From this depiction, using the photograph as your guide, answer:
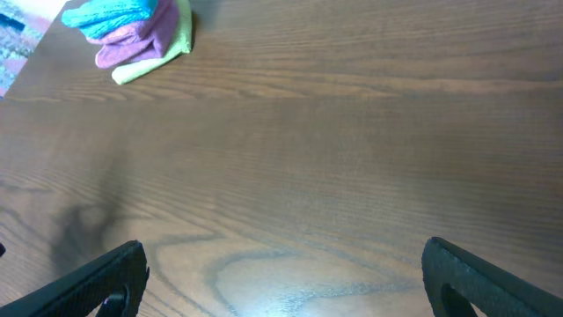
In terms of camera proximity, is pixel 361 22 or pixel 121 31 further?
pixel 121 31

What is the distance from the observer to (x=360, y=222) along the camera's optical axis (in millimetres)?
263

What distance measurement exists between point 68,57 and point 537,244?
0.883 meters

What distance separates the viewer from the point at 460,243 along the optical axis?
8.88 inches

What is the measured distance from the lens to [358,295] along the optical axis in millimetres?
240

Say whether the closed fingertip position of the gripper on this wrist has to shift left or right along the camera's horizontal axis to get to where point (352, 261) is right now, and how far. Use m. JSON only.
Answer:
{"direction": "right", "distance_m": 0.065}

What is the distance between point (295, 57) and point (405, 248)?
26.4 centimetres

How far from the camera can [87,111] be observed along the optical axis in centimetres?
53.8

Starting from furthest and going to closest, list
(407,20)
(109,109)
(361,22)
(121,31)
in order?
(109,109) > (121,31) > (361,22) > (407,20)

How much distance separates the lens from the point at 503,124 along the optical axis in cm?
24.6

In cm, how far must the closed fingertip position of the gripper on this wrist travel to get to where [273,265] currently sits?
19.9

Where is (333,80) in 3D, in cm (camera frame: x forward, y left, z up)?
(33.8, -6.5, 9.1)

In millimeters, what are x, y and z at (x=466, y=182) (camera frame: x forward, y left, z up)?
(240, -159, -21)

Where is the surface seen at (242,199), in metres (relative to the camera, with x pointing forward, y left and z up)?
(0.323, 0.041, -0.048)

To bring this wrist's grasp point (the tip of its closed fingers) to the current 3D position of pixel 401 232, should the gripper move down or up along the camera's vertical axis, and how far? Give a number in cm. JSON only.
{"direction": "down", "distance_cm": 3.0}

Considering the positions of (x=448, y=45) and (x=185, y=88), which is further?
(x=185, y=88)

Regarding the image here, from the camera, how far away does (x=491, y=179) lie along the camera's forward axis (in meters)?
0.234

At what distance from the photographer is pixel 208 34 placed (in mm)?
477

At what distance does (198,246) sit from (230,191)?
71 mm

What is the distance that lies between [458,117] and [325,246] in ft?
0.567

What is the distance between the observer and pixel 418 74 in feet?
0.974

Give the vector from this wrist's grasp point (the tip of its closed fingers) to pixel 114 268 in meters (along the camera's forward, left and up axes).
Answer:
(-0.017, 0.045, 0.004)

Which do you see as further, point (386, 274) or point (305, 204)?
point (305, 204)

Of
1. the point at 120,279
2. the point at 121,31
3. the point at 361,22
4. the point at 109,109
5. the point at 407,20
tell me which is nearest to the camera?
the point at 120,279

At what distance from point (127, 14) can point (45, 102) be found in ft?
1.254

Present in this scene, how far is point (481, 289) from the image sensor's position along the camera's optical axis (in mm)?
68

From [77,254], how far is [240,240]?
26.3cm
